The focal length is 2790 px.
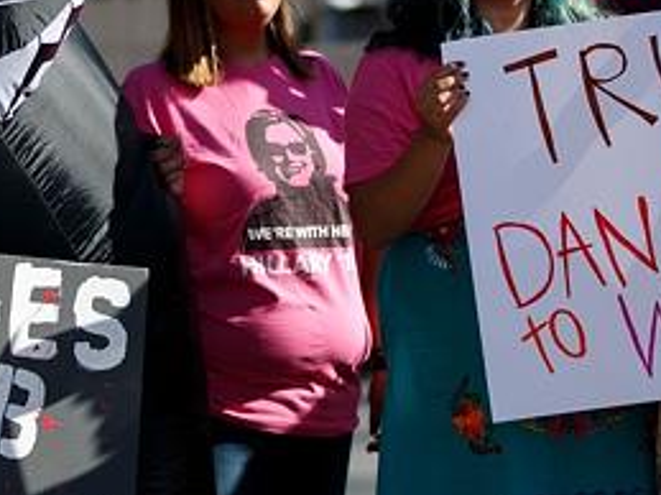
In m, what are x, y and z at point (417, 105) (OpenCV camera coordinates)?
(0.14, -0.24, 4.67)

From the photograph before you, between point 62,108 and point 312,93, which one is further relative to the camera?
point 312,93

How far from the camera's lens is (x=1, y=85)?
3918mm

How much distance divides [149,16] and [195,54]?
1840 inches

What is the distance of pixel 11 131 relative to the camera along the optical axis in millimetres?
4212

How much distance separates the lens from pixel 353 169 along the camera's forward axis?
15.7ft

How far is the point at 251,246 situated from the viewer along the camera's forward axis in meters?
4.90

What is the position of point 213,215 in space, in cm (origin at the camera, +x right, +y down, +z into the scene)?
(-21, -6, 488)

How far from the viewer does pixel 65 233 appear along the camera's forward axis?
4.32 m

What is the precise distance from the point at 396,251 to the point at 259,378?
337 millimetres

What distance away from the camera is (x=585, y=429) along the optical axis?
187 inches

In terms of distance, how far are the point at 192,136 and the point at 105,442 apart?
0.74 meters

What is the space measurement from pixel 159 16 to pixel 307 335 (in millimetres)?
46355

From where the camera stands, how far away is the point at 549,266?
4.72 m

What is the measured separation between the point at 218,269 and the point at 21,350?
0.62 metres

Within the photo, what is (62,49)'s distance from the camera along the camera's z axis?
14.3 ft

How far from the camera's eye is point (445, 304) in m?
4.81

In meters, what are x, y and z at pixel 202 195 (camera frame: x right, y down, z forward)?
(-0.22, -0.09, 4.88)

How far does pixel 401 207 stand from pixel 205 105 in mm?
465
